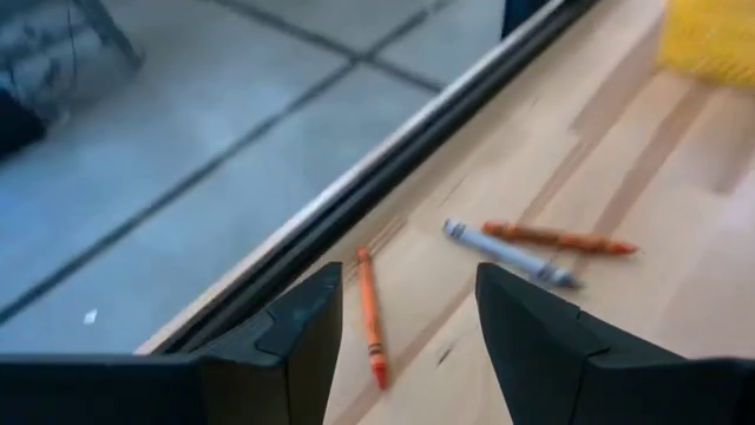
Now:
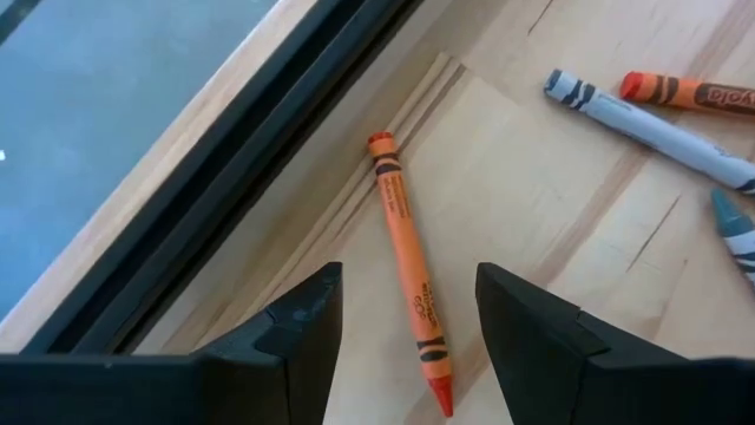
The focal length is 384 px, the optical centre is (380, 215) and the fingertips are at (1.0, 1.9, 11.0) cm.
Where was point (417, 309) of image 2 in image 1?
[370, 328]
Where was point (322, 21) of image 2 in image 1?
[334, 204]
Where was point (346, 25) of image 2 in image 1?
[343, 204]
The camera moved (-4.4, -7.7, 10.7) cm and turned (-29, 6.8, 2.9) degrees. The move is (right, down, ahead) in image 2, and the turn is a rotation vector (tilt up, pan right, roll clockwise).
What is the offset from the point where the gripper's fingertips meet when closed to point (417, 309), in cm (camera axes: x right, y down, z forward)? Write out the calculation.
In image 1: (370, 328)
Lens distortion: small
Corrected for the turn = (370, 328) rotated by (29, -6.8, -2.9) degrees = (324, 131)
Parallax in y = 131 - 309 = -178 px
Pixels from centre = 131 - 215 = -84 px
Depth = (focal length × move down - pixels from centre × move ahead) / parallax = (384 × (-7.7) - (-84) × 10.7) / (-178) = (-2956.8 - (-898.8)) / (-178) = -2058 / (-178) = 11.6 cm
Right of the camera = (x - centre x) × depth / focal length = (417 - 380) × 11.6 / 384 = 1.1 cm
Down from the camera = (y - centre y) × depth / focal length = (309 - 215) × 11.6 / 384 = 2.8 cm
From the fingertips = (right, down, depth) - fingertips = (1.1, 2.8, 11.6) - (1.0, 1.9, 11.0) = (0.1, 0.9, 0.6) cm
Would closing now pinch that exact spot? maybe
